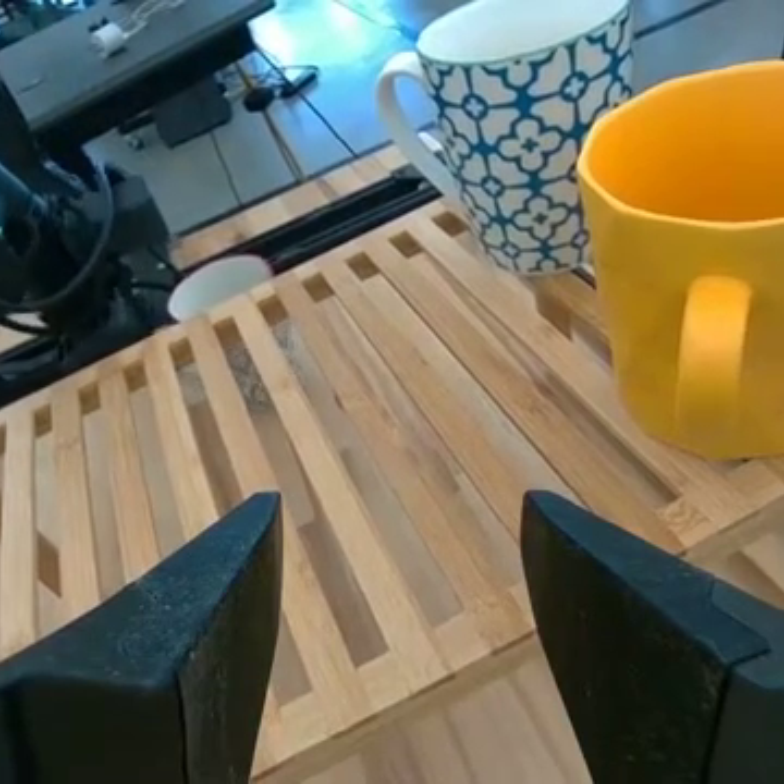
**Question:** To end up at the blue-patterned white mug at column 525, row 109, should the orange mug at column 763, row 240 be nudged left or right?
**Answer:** left

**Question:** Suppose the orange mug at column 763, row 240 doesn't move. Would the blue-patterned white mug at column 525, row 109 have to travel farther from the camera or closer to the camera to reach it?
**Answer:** closer

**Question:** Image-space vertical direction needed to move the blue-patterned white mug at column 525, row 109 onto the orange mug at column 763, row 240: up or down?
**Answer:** down

